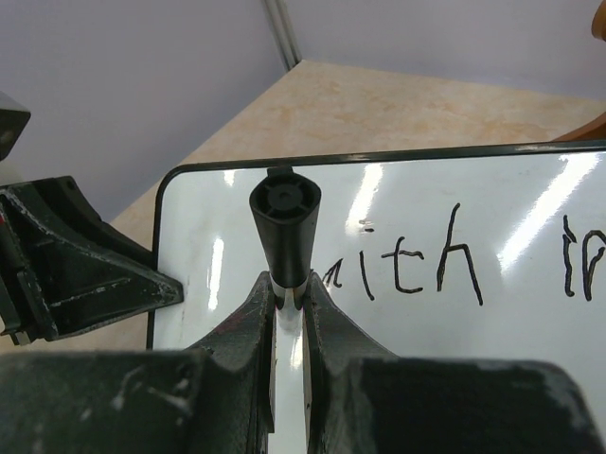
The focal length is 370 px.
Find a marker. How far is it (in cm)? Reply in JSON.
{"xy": [286, 221], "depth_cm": 7.4}
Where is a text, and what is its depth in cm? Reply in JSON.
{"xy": [399, 272], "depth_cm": 20.0}
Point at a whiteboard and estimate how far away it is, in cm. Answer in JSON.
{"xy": [474, 349], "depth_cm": 18.1}
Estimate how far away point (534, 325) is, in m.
0.172
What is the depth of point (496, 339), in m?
0.178
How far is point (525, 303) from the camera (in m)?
0.175
